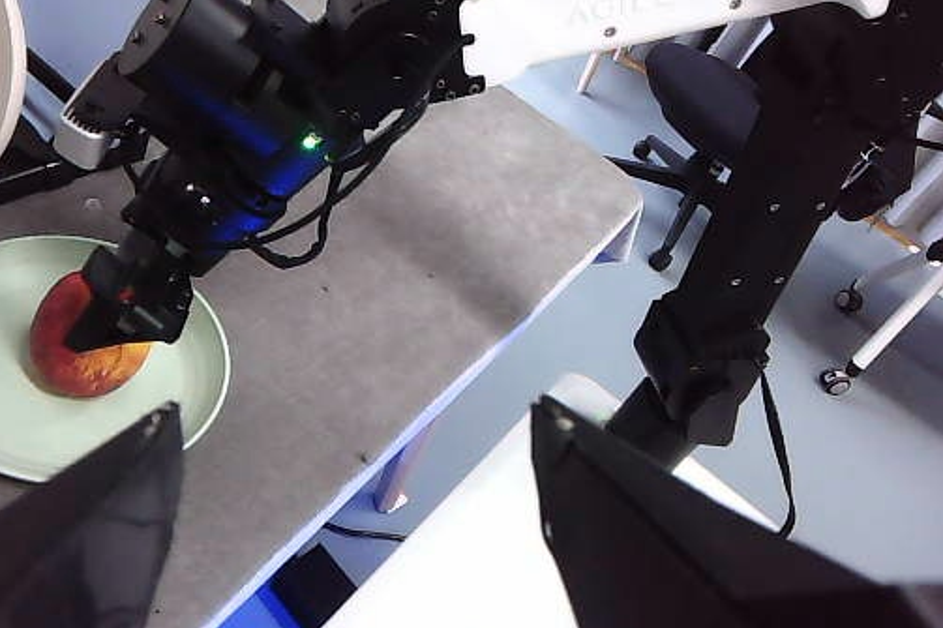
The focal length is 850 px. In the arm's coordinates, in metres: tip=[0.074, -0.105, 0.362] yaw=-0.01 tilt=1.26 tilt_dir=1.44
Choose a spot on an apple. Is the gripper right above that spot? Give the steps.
Apple: at (79, 375)
Spot straight below the gripper: below the image
Error right in the image ≈ -0.062 m
Error up in the image ≈ 0.266 m
Image right, in the arm's axes = (cos(yaw), sin(yaw)) = (cos(-0.01), sin(-0.01)) = (1.000, -0.010)
Image up, in the arm's axes = (-sin(yaw), cos(yaw)) = (0.010, 1.000)
Move = error right × image right + error up × image up = -0.062 × (1.000, -0.010) + 0.266 × (0.010, 1.000) = (-0.059, 0.267) m
New position = tip + move = (0.074, -0.105) + (-0.059, 0.267) = (0.015, 0.162) m
Distance to move = √((-0.059)² + 0.267²) = 0.273 m
Lined up (within 0.02 m)? 0.273 ≥ 0.02, so no
